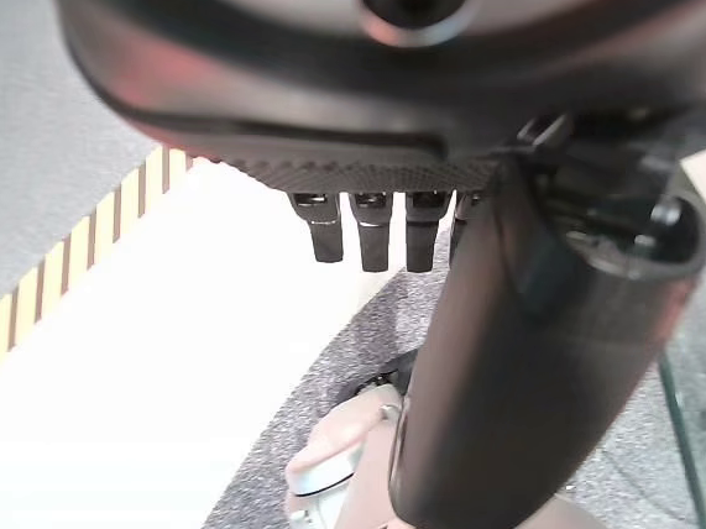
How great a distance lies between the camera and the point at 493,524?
0.09 metres

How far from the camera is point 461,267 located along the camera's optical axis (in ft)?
0.24

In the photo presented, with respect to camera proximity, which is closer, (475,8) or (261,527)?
(475,8)

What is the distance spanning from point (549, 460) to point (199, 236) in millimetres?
742

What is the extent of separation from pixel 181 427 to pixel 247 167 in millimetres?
688

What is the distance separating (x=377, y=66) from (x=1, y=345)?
977 millimetres

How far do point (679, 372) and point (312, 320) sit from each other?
611 mm

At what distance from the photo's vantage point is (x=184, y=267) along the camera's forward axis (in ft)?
2.37

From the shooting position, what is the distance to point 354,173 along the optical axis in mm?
80

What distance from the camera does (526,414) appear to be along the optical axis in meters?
0.07

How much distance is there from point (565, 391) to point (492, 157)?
0.142 feet

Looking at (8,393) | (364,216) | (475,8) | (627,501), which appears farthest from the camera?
(8,393)

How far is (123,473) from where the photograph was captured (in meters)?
0.63

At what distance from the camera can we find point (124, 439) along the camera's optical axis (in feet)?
2.13

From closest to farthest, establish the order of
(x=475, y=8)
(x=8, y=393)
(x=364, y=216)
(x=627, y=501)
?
(x=475, y=8) → (x=364, y=216) → (x=627, y=501) → (x=8, y=393)

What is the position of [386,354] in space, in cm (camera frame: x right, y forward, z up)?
(5.9, 62.3, -15.3)

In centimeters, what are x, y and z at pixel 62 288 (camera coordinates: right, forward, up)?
(-53.6, 74.8, -4.7)

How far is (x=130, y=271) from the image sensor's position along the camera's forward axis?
738 millimetres

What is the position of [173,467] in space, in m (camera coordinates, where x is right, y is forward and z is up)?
(-0.290, 0.622, -0.333)

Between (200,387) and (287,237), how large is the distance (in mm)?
299

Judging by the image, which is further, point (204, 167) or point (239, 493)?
point (204, 167)

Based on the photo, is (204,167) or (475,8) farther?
(204,167)

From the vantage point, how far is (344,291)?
66.3cm
